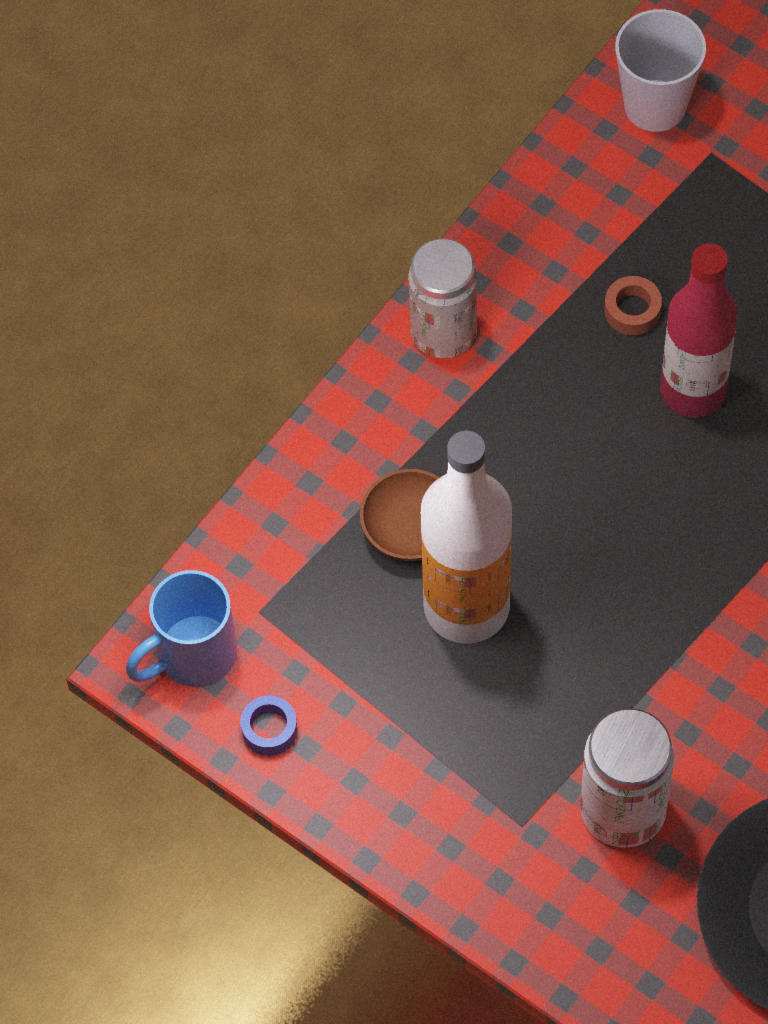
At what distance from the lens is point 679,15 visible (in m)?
3.068

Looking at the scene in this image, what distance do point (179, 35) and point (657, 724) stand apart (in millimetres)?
1822

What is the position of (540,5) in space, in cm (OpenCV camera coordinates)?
(20.2, -65.5, 428.2)

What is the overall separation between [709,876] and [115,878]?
114.8 centimetres

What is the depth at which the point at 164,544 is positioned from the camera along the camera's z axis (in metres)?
3.954

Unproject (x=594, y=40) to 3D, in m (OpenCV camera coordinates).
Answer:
(0.271, -0.606, 4.256)

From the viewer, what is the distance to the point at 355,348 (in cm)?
303.3

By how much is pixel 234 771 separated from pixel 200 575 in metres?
0.172

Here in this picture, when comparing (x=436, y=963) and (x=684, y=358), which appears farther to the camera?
(x=436, y=963)

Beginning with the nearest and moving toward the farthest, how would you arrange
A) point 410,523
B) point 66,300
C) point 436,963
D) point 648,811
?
1. point 648,811
2. point 410,523
3. point 436,963
4. point 66,300

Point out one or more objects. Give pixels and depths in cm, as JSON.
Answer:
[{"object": "jar", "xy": [443, 298], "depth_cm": 292.6}]

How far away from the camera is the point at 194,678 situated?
287.1 centimetres

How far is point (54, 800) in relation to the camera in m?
3.812

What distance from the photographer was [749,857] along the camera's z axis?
2796mm

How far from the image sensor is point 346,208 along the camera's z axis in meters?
4.154

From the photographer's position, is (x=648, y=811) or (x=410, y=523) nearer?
(x=648, y=811)

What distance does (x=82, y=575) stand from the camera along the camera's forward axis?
3.938 m

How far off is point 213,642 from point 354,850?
214 millimetres
